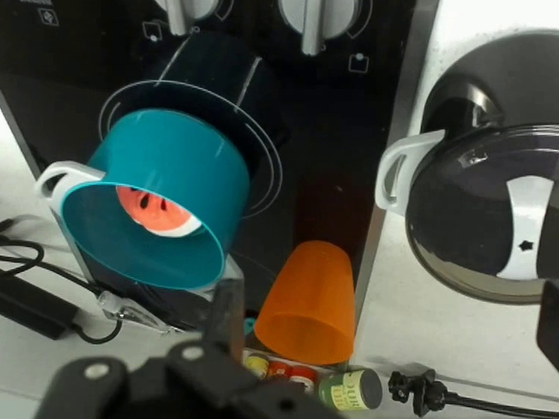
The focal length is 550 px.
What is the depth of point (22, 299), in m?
0.66
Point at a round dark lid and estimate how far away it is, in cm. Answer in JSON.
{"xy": [531, 205], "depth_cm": 25.2}
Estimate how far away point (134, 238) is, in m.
0.43
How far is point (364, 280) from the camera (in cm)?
49.1
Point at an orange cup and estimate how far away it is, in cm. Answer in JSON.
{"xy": [322, 340], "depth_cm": 45.5}
